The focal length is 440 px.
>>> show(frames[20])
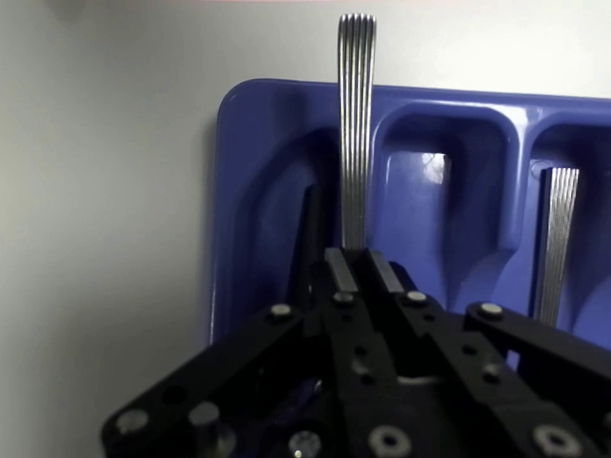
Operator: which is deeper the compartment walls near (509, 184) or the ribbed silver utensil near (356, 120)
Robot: I think the compartment walls.
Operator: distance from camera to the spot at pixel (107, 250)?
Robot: It's about 253 mm away.
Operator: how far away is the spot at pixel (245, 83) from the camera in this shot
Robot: 208 mm, roughly.
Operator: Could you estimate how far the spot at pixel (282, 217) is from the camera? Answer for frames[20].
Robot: Roughly 249 mm from the viewpoint.
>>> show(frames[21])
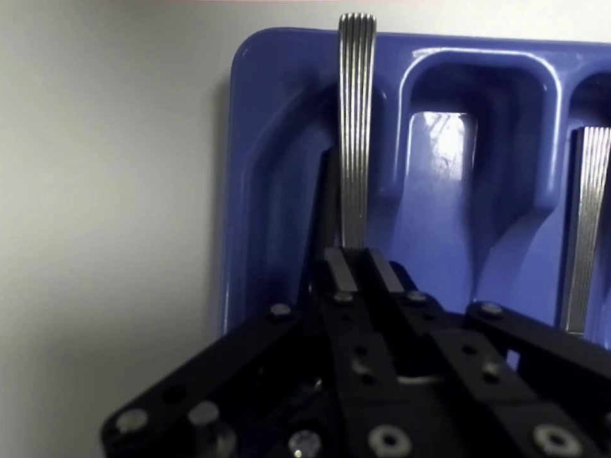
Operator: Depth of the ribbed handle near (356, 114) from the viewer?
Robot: It's about 164 mm away.
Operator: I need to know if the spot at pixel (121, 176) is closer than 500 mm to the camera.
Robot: yep
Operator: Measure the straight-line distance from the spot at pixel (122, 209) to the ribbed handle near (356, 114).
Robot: I get 144 mm.
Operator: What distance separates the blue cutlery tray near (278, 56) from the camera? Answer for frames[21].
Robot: 194 mm, roughly.
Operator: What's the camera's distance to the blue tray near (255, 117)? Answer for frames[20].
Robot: Estimated at 210 mm.
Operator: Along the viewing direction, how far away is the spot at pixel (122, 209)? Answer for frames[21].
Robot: About 236 mm.
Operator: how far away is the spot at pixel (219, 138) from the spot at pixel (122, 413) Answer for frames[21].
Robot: I'd say 176 mm.
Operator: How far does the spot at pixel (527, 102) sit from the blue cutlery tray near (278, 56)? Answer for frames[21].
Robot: Somewhere around 114 mm.
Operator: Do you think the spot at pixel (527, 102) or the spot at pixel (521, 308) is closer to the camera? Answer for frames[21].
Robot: Pretty sure it's the spot at pixel (527, 102).
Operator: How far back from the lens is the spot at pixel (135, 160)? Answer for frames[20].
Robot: 250 mm.
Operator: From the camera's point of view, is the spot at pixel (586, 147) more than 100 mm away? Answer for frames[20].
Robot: yep
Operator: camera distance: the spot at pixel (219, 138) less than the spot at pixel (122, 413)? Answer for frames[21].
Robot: nope
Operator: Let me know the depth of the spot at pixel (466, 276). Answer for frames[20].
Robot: Looks like 243 mm.
